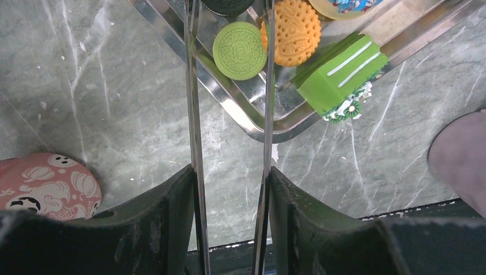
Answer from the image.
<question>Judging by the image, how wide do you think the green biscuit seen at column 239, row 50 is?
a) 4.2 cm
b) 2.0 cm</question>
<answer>a</answer>
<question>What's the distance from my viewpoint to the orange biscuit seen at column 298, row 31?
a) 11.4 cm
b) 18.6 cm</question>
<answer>b</answer>
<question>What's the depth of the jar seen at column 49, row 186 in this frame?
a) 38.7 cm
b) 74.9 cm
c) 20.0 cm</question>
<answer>c</answer>
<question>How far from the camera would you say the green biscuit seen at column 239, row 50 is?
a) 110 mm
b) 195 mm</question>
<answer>b</answer>
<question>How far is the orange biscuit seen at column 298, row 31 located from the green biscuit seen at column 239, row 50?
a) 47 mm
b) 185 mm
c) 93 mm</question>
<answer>a</answer>
